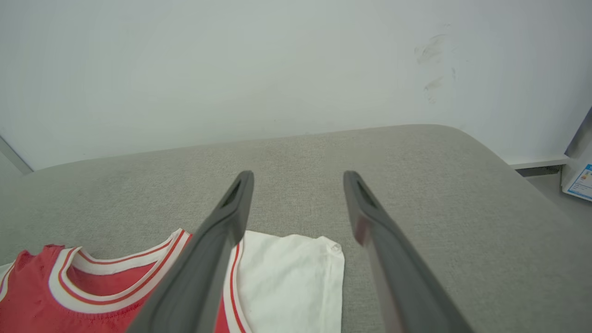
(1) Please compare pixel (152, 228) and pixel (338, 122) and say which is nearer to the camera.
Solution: pixel (152, 228)
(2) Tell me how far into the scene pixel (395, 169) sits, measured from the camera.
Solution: 35.3 centimetres
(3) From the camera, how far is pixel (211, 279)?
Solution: 6.4 centimetres
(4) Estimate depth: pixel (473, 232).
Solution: 25.2 centimetres
